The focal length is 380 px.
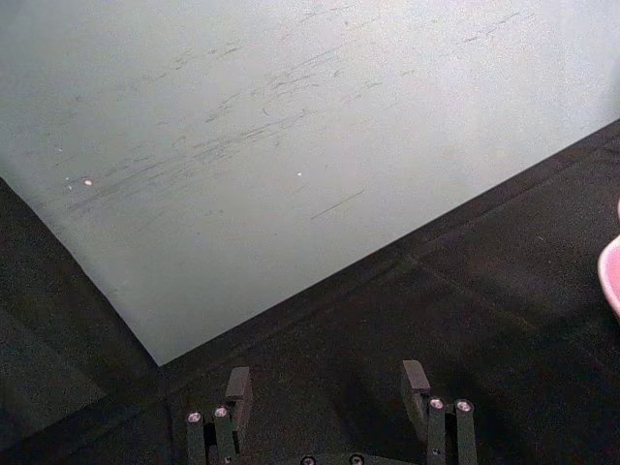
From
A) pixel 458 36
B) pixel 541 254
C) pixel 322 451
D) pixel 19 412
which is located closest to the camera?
pixel 322 451

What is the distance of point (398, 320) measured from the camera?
34.6 cm

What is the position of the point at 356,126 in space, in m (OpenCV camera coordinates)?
(0.086, -0.190, 0.725)

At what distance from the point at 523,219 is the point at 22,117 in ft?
2.229

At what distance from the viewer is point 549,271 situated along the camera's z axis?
0.338 m

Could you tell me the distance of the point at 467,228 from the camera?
1.391 feet

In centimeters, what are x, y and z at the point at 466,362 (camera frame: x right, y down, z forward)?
(11.9, 10.4, 29.1)

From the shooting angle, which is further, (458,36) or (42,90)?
(458,36)

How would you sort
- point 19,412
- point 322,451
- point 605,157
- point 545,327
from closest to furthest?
point 322,451 < point 545,327 < point 605,157 < point 19,412

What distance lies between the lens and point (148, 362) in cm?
68.2

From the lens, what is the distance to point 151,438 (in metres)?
0.331

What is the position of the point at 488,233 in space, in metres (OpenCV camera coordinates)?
(0.189, 0.008, 0.405)

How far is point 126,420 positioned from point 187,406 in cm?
6.9

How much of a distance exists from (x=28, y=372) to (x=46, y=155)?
1.033ft

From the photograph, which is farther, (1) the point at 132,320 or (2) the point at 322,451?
(1) the point at 132,320

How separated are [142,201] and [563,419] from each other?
0.617 metres

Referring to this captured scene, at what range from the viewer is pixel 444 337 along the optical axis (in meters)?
0.315

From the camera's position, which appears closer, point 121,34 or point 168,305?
point 121,34

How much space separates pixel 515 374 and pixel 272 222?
1.694ft

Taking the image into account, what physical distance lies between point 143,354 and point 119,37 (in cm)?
52.2

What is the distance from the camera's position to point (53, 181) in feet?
1.923

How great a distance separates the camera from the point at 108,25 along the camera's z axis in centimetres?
54.9

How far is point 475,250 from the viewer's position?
0.390 metres
